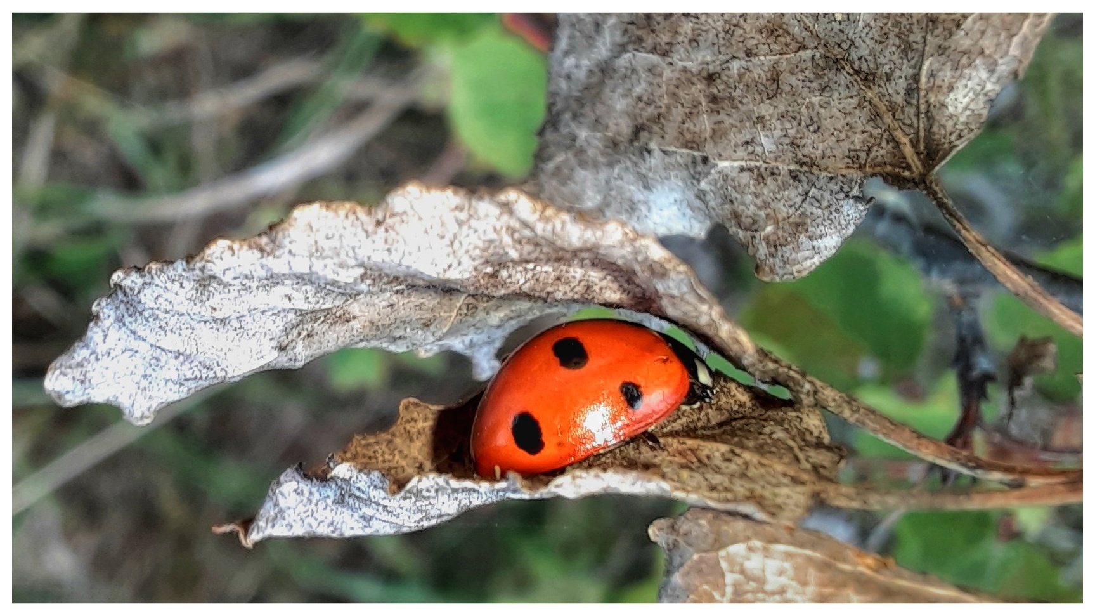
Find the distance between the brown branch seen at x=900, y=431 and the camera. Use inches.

about 1.4 inches

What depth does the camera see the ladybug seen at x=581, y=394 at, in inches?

about 1.6 inches

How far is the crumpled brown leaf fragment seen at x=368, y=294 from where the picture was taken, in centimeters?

about 3.5 centimeters

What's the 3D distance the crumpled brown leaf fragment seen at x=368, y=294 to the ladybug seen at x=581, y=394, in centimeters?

about 0.9 centimeters

